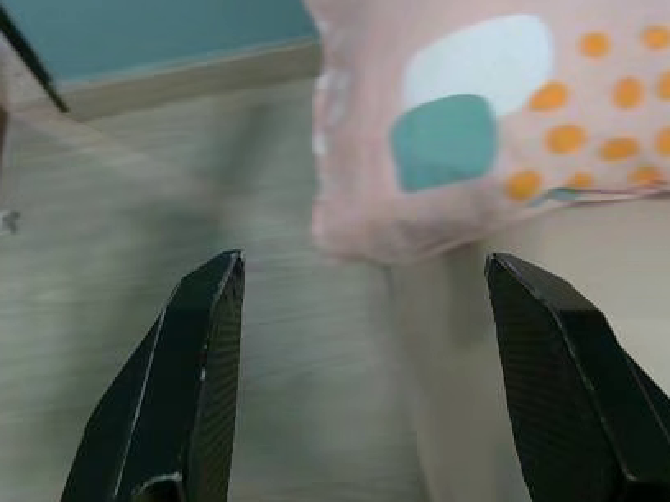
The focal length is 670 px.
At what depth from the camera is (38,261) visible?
866 millimetres

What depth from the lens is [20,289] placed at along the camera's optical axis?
85.4cm

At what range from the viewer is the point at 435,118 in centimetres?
31.0

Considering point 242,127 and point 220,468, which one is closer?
point 220,468

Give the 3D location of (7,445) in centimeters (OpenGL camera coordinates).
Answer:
(-38.6, -22.8, -80.2)

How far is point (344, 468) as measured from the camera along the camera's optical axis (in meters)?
0.78

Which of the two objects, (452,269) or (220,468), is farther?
(452,269)

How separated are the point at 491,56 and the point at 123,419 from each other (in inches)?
10.34

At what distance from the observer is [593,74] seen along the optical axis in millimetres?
288

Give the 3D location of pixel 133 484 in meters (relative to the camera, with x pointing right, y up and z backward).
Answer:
(-0.020, -0.023, -0.068)

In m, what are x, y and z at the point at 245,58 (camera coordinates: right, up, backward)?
(-0.124, 0.266, -0.907)

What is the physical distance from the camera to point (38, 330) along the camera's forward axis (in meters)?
0.84

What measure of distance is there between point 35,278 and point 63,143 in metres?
0.21

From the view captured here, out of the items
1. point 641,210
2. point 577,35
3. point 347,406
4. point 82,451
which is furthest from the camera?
point 347,406

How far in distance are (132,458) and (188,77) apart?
91.3 cm

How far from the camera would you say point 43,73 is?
0.90m

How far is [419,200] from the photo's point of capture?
0.32m

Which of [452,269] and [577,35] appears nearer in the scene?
[577,35]

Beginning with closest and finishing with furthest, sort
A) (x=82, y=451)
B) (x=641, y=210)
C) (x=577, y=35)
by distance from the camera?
(x=82, y=451) → (x=577, y=35) → (x=641, y=210)

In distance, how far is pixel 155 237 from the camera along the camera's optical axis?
86.7 centimetres

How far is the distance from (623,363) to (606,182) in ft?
0.82

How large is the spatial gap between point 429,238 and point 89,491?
0.27m

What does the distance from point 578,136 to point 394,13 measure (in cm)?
10.6
